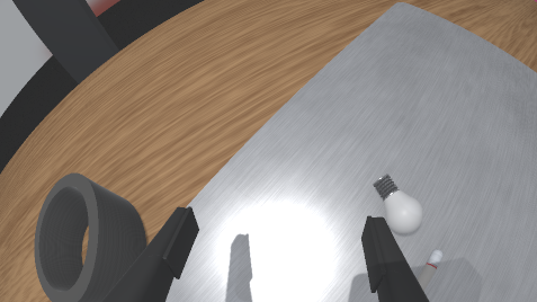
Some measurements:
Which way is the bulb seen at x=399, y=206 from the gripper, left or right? right
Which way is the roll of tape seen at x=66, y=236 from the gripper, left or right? left
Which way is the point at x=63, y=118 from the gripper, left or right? left
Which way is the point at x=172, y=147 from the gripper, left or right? left
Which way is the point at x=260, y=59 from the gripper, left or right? left
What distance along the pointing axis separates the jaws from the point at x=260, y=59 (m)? approximately 0.16 metres
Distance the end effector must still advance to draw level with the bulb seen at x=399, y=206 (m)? approximately 0.02 metres
